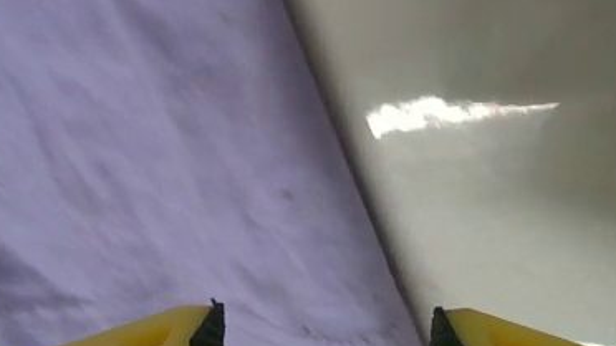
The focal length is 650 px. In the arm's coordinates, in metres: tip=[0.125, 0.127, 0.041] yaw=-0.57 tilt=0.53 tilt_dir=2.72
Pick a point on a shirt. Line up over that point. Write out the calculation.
Shirt: pixel (42, 37)
Going straight down, the gripper lands at: (420, 208)
Offset right in the image ≈ -0.097 m
Offset up in the image ≈ 0.012 m
Image right, in the arm's axes = (cos(yaw), sin(yaw)) = (cos(-0.57), sin(-0.57)) = (0.842, -0.540)
Image up, in the arm's axes = (-sin(yaw), cos(yaw)) = (0.540, 0.842)
Move = offset right * image right + offset up * image up = -0.097 * (0.842, -0.540) + 0.012 * (0.540, 0.842) = (-0.075, 0.062) m
Target = tip + move = (0.125, 0.127) + (-0.075, 0.062) = (0.050, 0.189) m
Distance to move = sqrt((-0.075)^2 + 0.062^2) = 0.097 m
Already lined up (within 0.02 m)? 0.097 >= 0.02, so no
